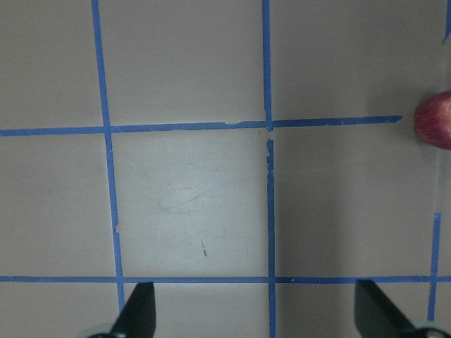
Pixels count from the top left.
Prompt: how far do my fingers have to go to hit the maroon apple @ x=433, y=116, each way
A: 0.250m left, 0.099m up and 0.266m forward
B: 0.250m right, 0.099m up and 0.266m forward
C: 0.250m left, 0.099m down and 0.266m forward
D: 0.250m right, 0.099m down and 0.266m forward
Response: B

